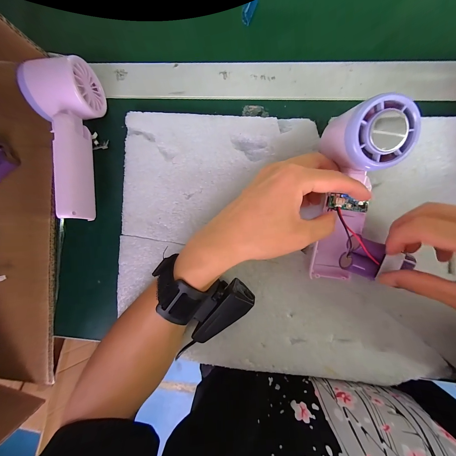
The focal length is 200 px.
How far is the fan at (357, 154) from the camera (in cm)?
18.8
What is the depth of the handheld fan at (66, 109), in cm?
21.5
